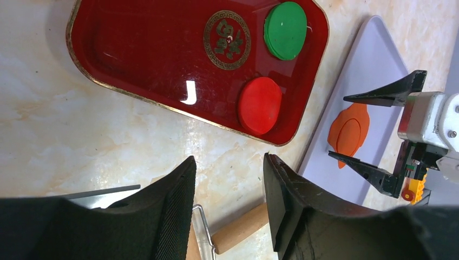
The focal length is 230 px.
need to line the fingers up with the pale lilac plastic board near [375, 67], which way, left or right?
Right.

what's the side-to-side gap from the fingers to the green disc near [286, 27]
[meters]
0.058 m to the right.

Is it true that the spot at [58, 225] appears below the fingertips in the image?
Yes.

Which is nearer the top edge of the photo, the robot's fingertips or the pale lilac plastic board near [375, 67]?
The pale lilac plastic board near [375, 67].

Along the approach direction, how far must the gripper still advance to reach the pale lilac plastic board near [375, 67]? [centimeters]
25.8 cm.

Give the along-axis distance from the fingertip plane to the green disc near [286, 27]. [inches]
6.7 in.

